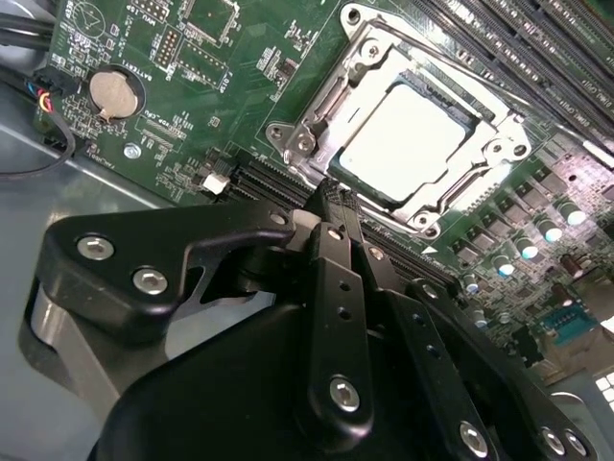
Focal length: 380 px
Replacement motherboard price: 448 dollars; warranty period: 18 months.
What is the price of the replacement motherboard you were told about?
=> 448 dollars
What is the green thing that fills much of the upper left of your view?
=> A circuit board
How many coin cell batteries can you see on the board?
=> There is one coin cell battery.
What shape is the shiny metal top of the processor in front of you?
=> Roughly square, with notched edges
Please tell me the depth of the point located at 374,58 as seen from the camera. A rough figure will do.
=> 6 inches
